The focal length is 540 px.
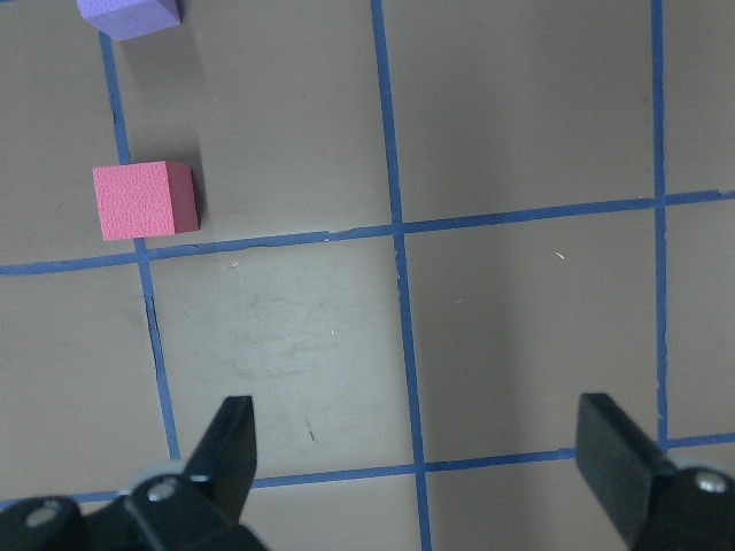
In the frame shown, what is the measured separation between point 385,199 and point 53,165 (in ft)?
1.00

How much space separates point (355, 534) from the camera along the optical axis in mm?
545

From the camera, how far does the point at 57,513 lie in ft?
0.30

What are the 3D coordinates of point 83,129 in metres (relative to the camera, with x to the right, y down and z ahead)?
(-0.264, -0.130, 0.483)

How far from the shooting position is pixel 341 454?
20.92 inches

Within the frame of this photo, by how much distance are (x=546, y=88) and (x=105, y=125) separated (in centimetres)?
39.5

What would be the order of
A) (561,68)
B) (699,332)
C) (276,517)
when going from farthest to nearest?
(276,517)
(699,332)
(561,68)

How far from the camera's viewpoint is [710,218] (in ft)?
1.61

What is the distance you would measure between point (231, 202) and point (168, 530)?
1.418 feet

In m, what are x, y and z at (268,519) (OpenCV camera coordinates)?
(-0.110, 0.249, 0.543)

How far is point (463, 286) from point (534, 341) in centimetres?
8.7

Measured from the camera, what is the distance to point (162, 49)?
471 mm

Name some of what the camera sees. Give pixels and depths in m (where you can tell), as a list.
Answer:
- pinkish-red block (145, 199): 0.432 m
- purple block (129, 15)

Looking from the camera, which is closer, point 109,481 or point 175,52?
point 175,52

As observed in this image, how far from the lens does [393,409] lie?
52.4 centimetres

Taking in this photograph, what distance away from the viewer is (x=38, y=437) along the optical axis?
0.53m

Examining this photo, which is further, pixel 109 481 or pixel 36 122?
pixel 109 481

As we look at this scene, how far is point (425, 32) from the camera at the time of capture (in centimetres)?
46.8
